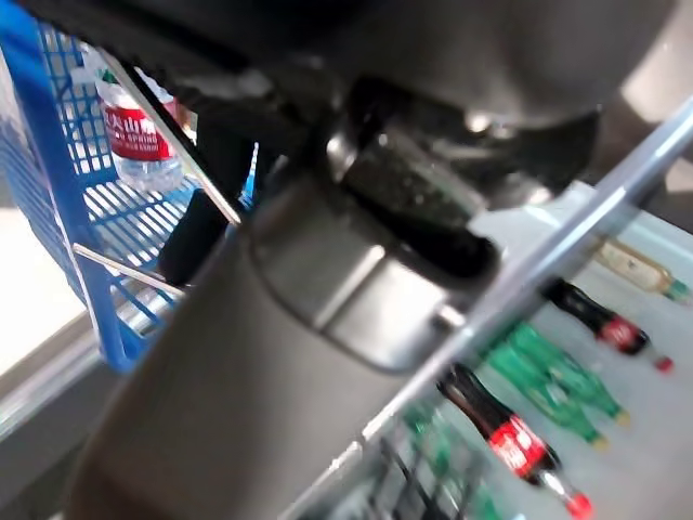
(1) From this vantage point, how far off is the red label at x=135, y=135? Give it in inches. Digits only.
Solution: 11.3
(2) distance camera the spot at pixel x=100, y=403
Give it in inches. Digits only.
Solution: 26.1
(3) Give me the depth of the spot at pixel x=412, y=441. Give it in inches. Digits only.
Solution: 26.5
(4) Between the red label at x=135, y=135 and the spot at pixel x=412, y=441, what's the distance? Give it in inches. Digits only.
Solution: 26.7
